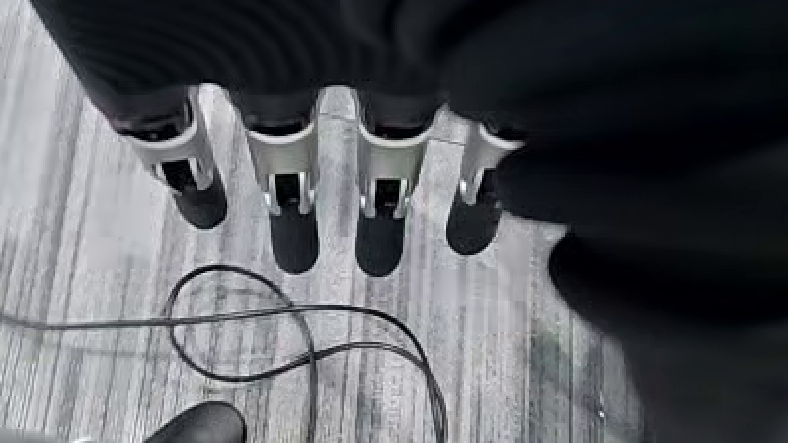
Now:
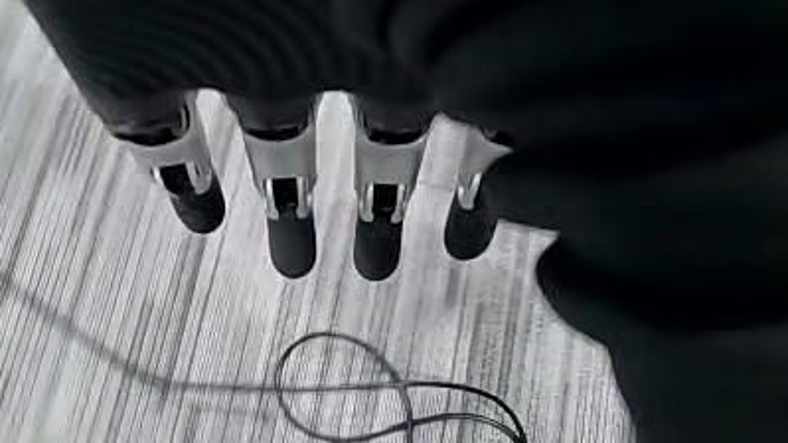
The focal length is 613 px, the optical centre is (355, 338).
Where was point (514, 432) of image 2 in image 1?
[416, 356]
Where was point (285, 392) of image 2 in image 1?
[176, 330]
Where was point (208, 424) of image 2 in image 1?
[92, 368]
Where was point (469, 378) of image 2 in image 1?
[367, 305]
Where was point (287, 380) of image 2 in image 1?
[178, 318]
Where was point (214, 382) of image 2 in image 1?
[95, 323]
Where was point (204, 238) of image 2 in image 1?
[72, 174]
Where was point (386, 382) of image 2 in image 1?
[283, 313]
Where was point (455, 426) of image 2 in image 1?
[358, 354]
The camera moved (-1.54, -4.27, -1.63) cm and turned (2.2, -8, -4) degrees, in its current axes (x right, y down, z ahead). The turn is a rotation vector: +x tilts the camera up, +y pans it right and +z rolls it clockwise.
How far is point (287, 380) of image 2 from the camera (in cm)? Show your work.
Match in image 1: (178, 318)
Lens distortion: small
Corrected for the turn = (178, 318) rotated by (-2.2, 8, 4) degrees = (269, 333)
Shift in y = 333 - 380 = -47 px
Pixels from centre = 333 - 338 = -5 px
Depth = (focal length × move down - pixels from centre × move ahead) / shift = (613 × (-4.27) - (-5) × (-1.63)) / (-47) = (-2617.51 - 8.15) / (-47) = -2625.66 / (-47) = 55.9 cm
